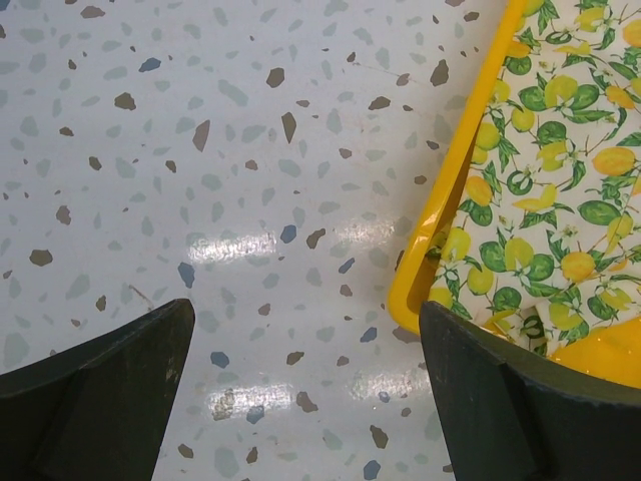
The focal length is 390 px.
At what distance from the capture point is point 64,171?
326 millimetres

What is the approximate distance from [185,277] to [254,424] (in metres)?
0.129

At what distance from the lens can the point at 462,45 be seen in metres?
0.333

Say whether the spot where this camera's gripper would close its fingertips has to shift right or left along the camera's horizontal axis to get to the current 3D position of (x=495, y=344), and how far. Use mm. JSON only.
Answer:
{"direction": "right", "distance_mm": 51}

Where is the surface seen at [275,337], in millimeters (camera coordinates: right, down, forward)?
(-41, 75, 312)

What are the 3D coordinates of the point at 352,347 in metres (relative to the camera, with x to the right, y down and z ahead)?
(0.020, 0.082, 0.310)

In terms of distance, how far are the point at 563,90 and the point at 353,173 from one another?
171 mm

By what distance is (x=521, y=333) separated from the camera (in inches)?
11.94

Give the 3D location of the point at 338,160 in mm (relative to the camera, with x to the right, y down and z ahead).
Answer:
(9, -69, 325)

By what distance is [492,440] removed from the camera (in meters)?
0.086

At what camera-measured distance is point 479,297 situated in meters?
0.276

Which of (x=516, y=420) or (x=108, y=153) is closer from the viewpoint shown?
(x=516, y=420)

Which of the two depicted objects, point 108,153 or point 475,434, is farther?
point 108,153

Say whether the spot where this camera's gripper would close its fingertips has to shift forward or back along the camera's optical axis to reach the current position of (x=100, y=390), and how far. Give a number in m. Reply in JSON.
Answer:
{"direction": "back", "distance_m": 0.063}

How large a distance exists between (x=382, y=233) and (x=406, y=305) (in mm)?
82

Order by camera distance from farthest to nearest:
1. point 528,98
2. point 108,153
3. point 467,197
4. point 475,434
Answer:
point 108,153 > point 528,98 > point 467,197 > point 475,434

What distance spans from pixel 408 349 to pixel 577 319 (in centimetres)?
12.7

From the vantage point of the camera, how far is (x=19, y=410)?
62 millimetres

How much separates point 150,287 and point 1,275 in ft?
0.412

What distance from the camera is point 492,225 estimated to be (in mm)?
280

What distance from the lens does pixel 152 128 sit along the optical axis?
32.9 cm

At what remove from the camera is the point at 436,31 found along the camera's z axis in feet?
1.098

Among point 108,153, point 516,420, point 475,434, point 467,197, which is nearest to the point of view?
point 516,420

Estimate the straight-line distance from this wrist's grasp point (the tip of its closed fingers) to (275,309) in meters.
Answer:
0.171

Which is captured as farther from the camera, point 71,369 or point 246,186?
point 246,186

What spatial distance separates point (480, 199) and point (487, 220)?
1.6 cm

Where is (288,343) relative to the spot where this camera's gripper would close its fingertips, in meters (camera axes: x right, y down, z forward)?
(-0.022, 0.055, 0.163)
